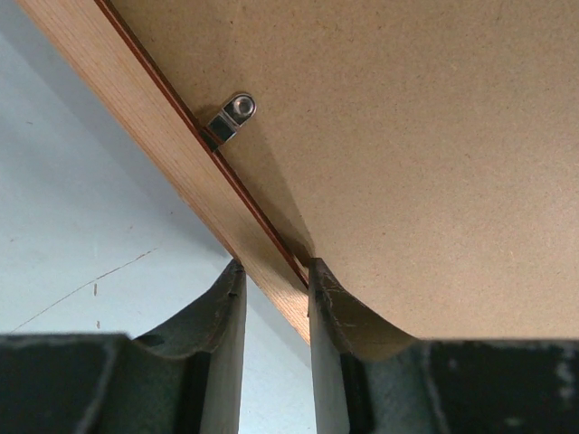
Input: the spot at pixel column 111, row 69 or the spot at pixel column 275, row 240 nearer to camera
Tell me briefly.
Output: Closer: the spot at pixel column 111, row 69
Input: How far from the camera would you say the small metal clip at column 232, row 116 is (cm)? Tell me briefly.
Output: It's roughly 12.2 cm from the lens.
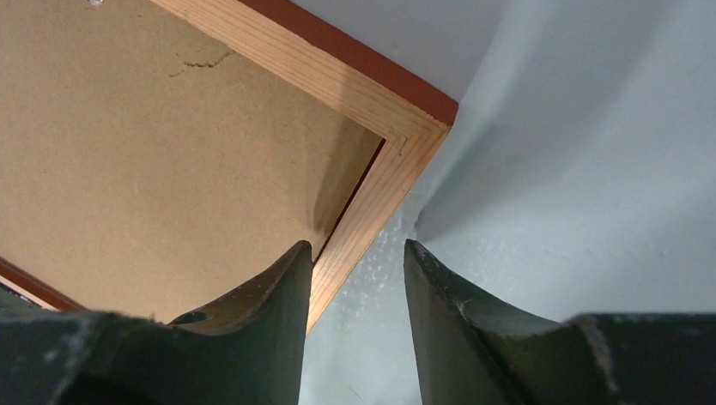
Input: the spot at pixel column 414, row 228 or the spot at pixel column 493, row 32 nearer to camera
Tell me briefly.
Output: Closer: the spot at pixel column 493, row 32
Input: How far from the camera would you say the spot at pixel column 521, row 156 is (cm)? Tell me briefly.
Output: It's roughly 11.6 cm from the lens.
